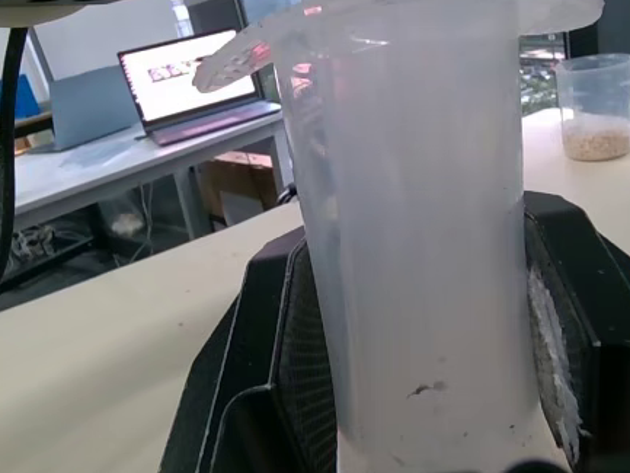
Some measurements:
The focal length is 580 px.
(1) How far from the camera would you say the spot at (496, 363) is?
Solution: I'd say 8.0 cm.
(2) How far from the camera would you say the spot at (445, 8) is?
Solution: I'd say 6.9 cm.
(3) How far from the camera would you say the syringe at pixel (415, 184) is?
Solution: I'd say 7.3 cm.
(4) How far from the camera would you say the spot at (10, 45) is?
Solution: I'd say 21.2 cm.
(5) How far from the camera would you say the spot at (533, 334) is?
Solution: I'd say 8.2 cm.
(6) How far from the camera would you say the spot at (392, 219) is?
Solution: I'd say 7.5 cm.
